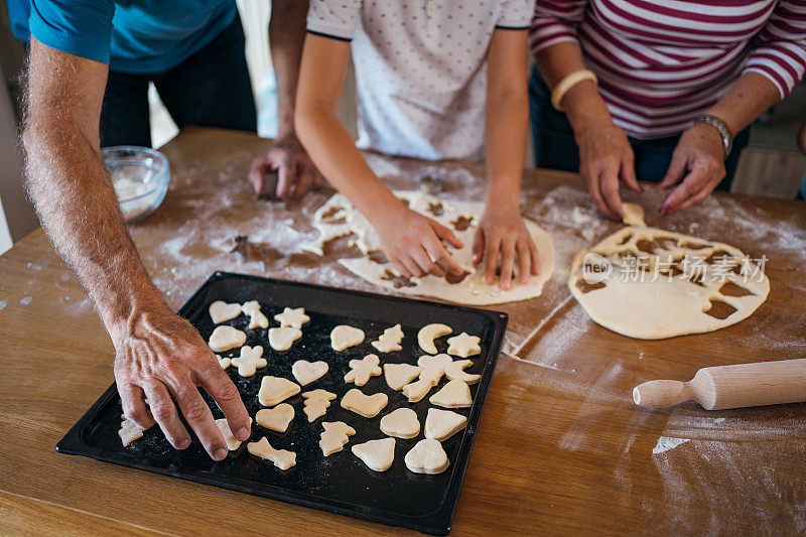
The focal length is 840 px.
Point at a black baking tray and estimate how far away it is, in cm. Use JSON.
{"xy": [301, 435], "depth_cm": 97.9}
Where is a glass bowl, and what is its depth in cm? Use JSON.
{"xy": [137, 178], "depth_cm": 145.5}
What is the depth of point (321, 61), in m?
1.254
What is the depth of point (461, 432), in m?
0.977
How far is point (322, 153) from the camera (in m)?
1.267
